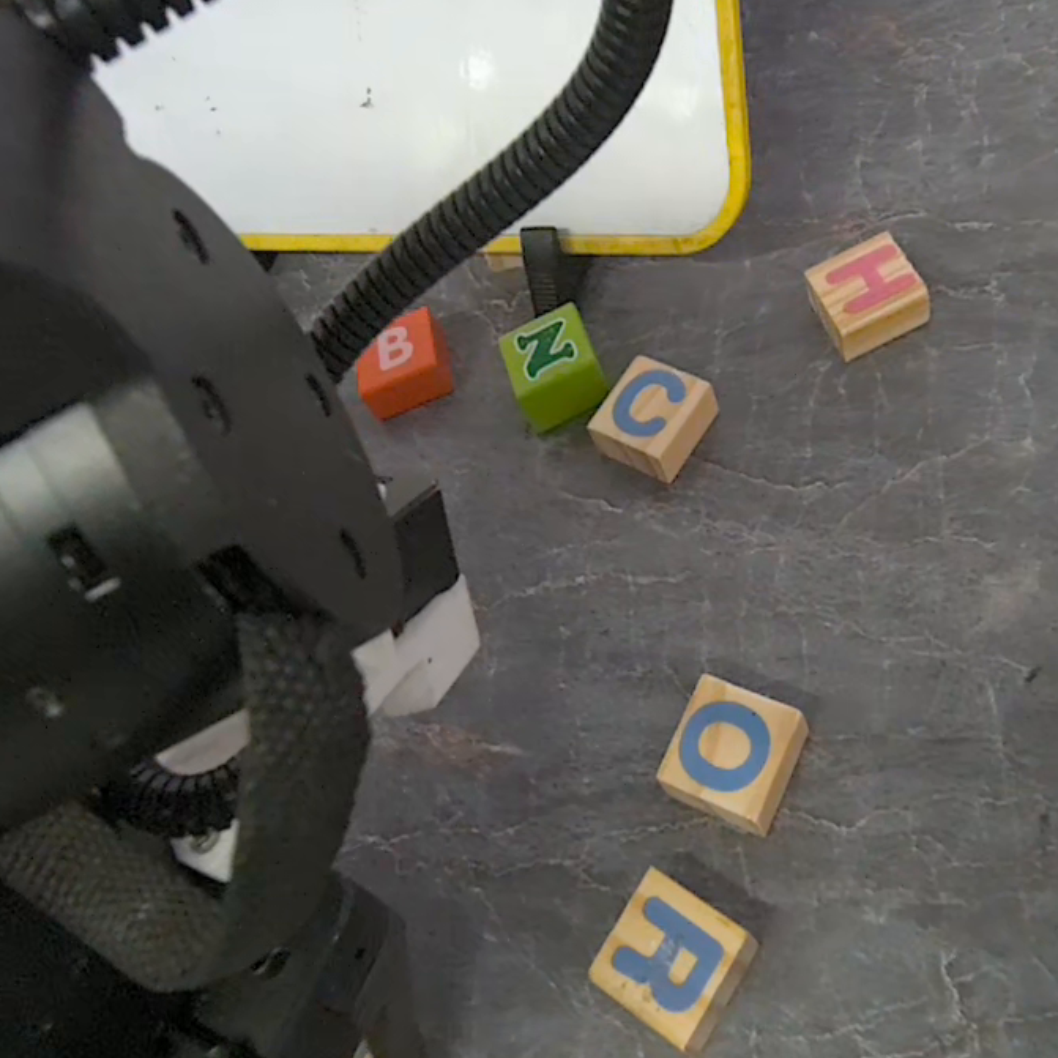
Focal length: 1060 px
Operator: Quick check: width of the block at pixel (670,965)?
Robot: 31 mm
